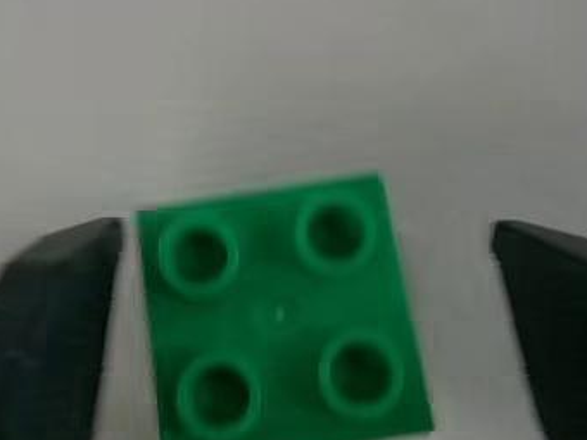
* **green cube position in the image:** x=284, y=321
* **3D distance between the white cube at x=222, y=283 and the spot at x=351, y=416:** White cube not visible
